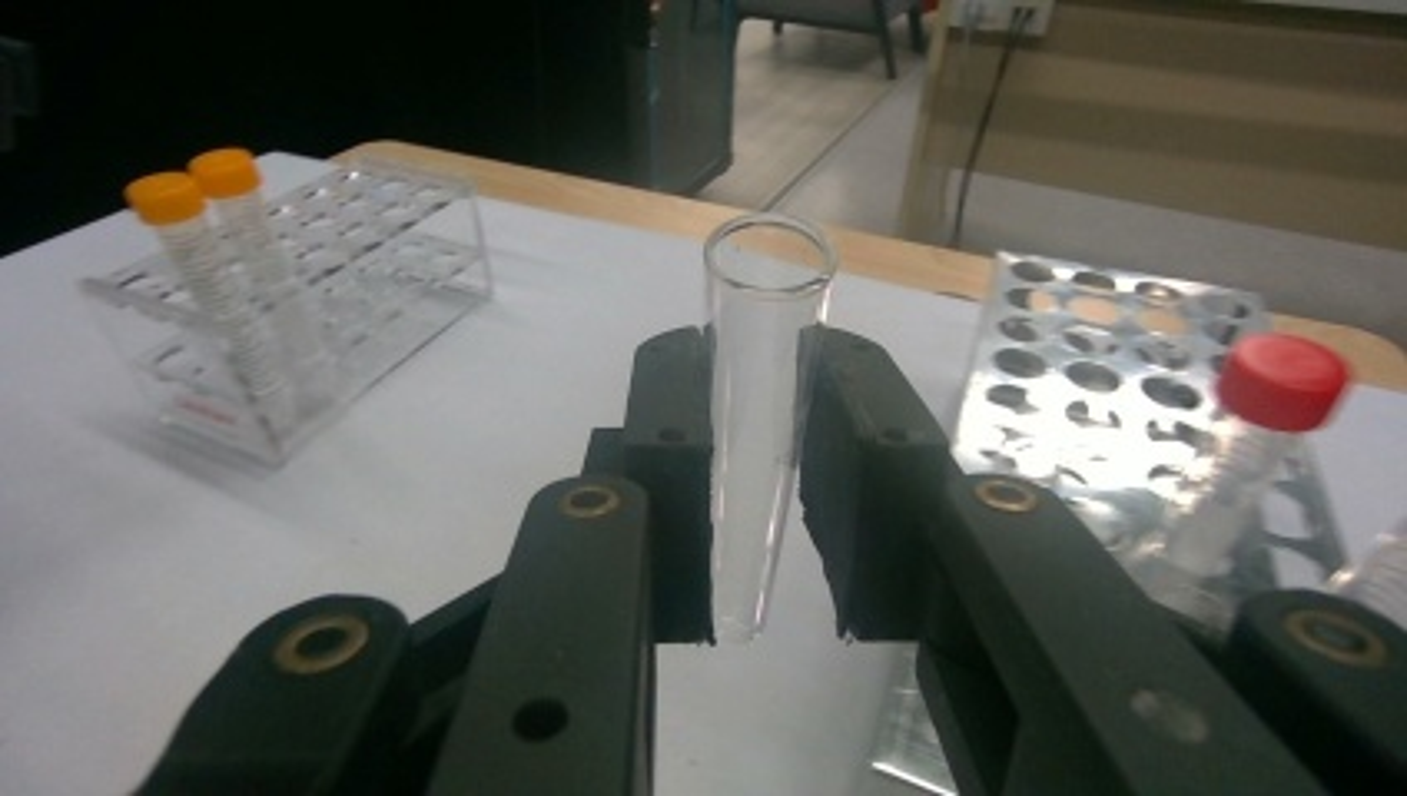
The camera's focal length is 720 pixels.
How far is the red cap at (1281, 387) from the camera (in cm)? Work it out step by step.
Physical size ≈ 2.1 cm
Endpoints: (1268, 429), (1298, 337)
Size in pixels = √((1298 - 1268)² + (429 - 337)²) = 97 px
Depth = focal length × physical size / size in pixels = 720 × 2.1 / 97 = 15.6 cm
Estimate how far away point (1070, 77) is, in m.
1.278
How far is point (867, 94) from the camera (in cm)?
298.8
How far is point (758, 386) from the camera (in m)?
0.086
